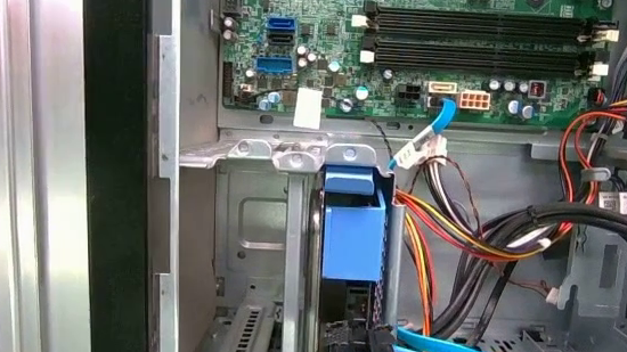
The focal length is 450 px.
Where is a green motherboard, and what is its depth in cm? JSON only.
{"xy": [391, 7], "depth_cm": 27.9}
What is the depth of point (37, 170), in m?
0.32
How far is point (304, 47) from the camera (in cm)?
27.8
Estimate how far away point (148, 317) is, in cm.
14.6
